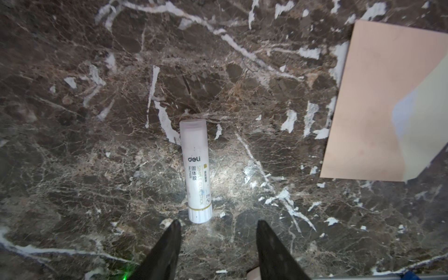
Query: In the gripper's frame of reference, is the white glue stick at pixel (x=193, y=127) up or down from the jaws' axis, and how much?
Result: 1.4 in up.
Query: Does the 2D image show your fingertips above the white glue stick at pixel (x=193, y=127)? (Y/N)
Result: N.
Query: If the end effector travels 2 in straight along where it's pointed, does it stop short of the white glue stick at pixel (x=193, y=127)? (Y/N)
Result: Y.
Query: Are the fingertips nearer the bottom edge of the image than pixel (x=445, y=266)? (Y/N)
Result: N.
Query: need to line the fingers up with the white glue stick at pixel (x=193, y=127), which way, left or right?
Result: left
